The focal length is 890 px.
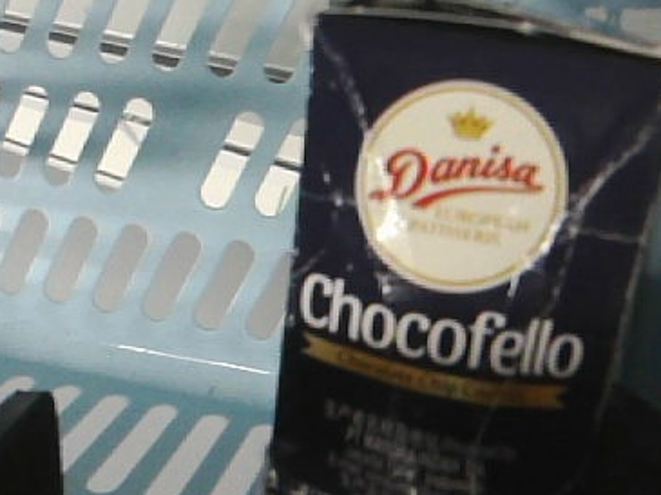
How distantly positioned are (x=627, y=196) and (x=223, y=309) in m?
0.200

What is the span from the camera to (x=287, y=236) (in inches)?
10.69

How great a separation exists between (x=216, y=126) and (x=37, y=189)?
0.072 m

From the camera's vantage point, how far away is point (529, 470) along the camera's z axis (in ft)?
0.336

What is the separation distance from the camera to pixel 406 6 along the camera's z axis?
0.098 metres

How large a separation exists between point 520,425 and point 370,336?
0.063 feet

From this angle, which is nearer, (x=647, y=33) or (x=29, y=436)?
(x=29, y=436)

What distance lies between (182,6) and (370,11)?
0.600 feet

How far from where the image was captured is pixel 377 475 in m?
0.104

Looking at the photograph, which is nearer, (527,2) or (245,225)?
(527,2)

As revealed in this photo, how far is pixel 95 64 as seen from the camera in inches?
11.07

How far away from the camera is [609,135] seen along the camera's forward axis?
3.63 inches

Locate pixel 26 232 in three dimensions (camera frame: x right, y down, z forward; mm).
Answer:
(-104, -5, 303)

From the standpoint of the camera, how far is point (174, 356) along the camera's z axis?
29.1 centimetres

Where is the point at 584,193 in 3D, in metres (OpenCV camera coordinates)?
(0.026, -0.006, 0.094)

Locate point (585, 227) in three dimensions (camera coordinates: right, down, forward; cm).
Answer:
(2.7, -0.2, 9.5)

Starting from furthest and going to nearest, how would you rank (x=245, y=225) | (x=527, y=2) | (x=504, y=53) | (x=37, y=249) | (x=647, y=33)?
(x=37, y=249) > (x=245, y=225) > (x=527, y=2) > (x=647, y=33) > (x=504, y=53)

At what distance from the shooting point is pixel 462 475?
102mm

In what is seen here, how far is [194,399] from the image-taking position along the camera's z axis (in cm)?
28.6

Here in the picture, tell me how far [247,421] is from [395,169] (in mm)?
194

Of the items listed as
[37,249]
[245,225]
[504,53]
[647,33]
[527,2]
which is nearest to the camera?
[504,53]

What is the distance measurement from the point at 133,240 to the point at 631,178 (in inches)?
8.54

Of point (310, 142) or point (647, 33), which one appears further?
point (647, 33)
